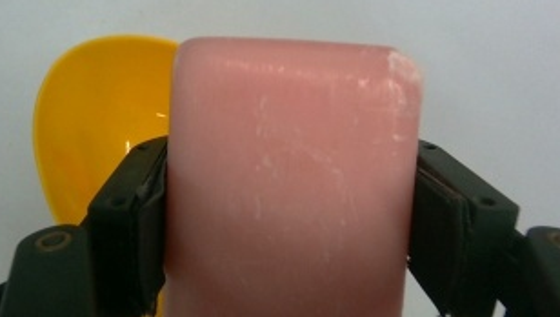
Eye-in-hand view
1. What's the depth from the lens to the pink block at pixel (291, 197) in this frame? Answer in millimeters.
Estimated at 65 mm.
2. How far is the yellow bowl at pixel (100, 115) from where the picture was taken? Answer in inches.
Looks like 4.9 in.
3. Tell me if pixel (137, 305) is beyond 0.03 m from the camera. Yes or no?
yes
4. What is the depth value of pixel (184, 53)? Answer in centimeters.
That's 6.6 cm.
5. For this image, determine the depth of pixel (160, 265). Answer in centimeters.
Pixel (160, 265) sits about 7.4 cm away.
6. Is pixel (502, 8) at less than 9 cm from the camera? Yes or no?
no
